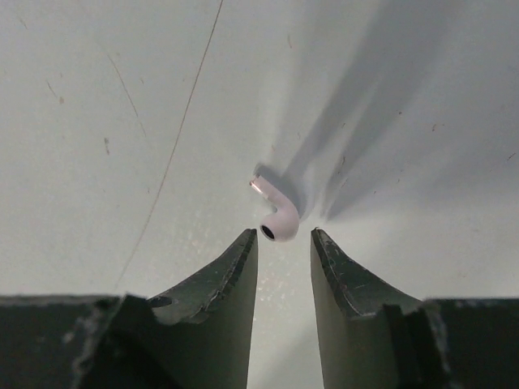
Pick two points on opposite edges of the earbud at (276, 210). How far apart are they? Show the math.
Actual span ~ 2.7 cm
Endpoints: (270, 184), (284, 241)
Span in pixels = sqrt((284 - 270)**2 + (241 - 184)**2) = 59 px
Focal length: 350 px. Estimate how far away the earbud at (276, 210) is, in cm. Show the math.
Distance = focal length * actual span / span in pixels = 350 * 2.7 / 59 = 16.0 cm
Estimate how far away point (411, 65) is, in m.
0.122
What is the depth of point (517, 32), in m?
0.112
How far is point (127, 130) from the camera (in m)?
0.153
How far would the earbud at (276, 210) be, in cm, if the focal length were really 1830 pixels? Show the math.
Distance = focal length * actual span / span in pixels = 1830 * 2.7 / 59 = 83.7 cm
